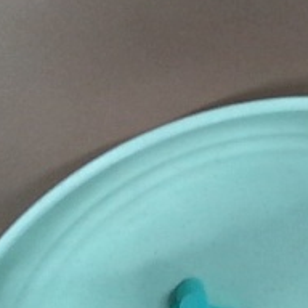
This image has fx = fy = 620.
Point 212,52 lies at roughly 17.2 cm from the camera.
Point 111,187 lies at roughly 16.7 cm from the camera.
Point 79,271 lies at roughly 18.0 cm from the camera.
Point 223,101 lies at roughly 17.6 cm from the camera.
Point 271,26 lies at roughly 17.0 cm from the camera.
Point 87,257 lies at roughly 17.9 cm from the camera.
